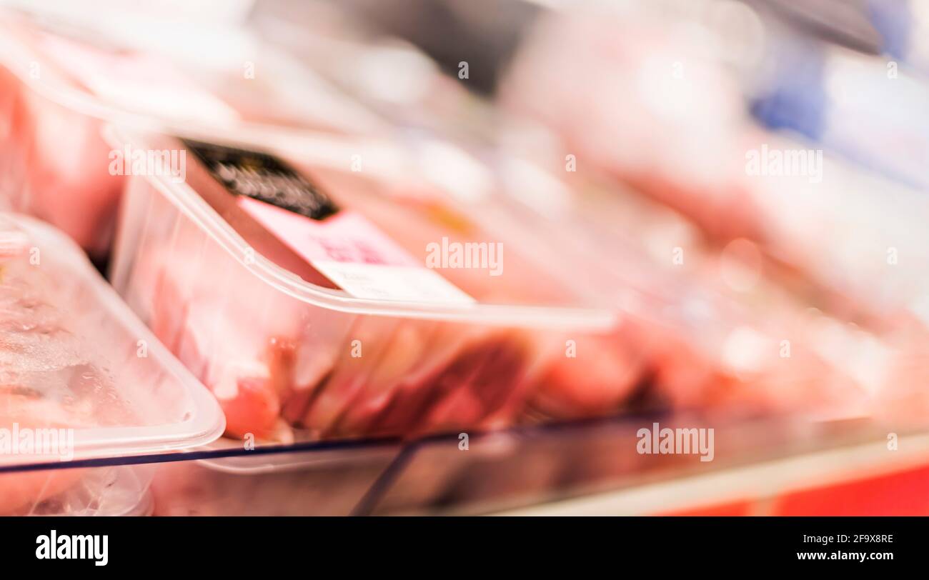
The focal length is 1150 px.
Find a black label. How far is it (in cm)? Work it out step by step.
Position in the image: (262, 178)
Endpoints: (182, 139), (334, 211)
Size in pixels = √((334 - 182)² + (211 - 139)²) = 168 px
Actual size ≈ 6.2 cm
Depth = focal length × actual size / size in pixels = 1150 × 6.2 / 168 = 42.4 cm
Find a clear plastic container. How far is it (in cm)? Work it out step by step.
Position in the image: (325, 326)
Endpoints: (113, 263), (637, 385)
Size in pixels = √((637 - 113)² + (385 - 263)²) = 538 px
Actual size ≈ 18.1 cm
Depth = focal length × actual size / size in pixels = 1150 × 18.1 / 538 = 38.7 cm
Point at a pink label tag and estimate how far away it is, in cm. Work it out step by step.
Position in the image: (355, 255)
Endpoints: (238, 201), (472, 301)
Size in pixels = √((472 - 238)² + (301 - 201)²) = 254 px
Actual size ≈ 9.1 cm
Depth = focal length × actual size / size in pixels = 1150 × 9.1 / 254 = 41.2 cm
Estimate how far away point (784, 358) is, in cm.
49.1
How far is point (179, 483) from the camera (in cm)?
36.2
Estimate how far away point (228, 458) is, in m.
0.361
